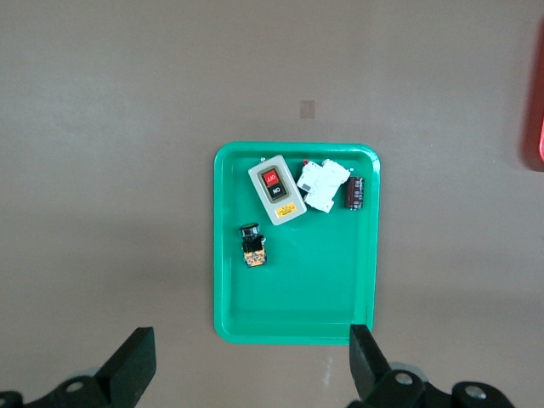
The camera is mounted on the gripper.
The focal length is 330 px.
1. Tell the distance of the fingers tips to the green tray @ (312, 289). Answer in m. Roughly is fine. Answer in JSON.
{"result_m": 0.42}
